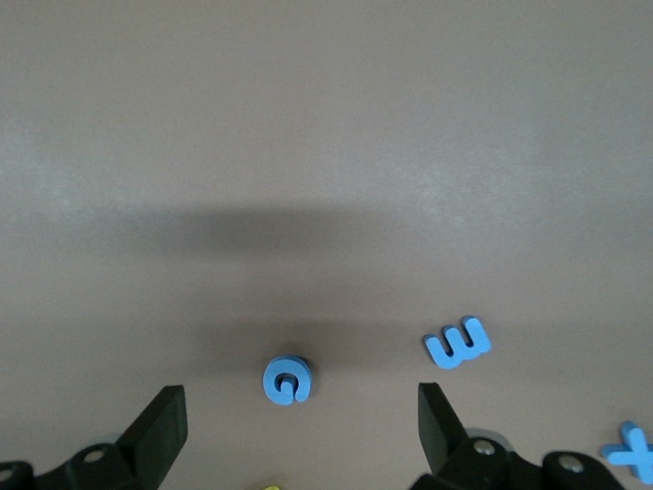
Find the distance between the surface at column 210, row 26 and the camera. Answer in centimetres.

25.0

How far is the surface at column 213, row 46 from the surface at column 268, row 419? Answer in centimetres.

25.0

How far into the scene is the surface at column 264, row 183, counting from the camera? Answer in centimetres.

25.6

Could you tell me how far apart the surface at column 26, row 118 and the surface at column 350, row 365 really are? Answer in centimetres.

27.5

